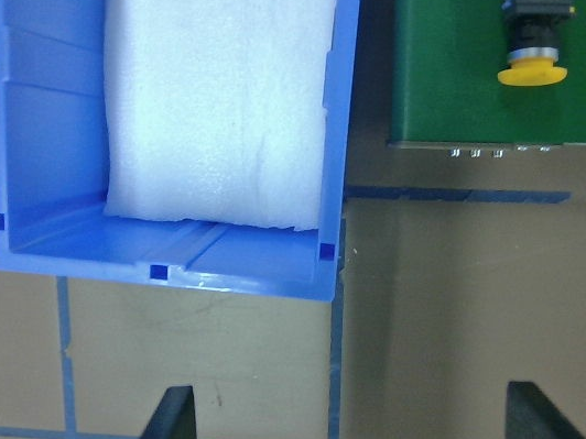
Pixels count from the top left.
The depth at the point at (492, 109) is 32.7 centimetres.
Along the camera's viewing axis, the point at (416, 369) is 43.8 centimetres out.
Of the point at (579, 90) and the point at (400, 333), the one in front from the camera's view is the point at (579, 90).
The point at (205, 33) has a depth from the camera of 37.1 centimetres.
The camera sees the point at (164, 304) at a depth of 44.7 centimetres.
The point at (475, 358) lies at roughly 43.3 centimetres from the camera.
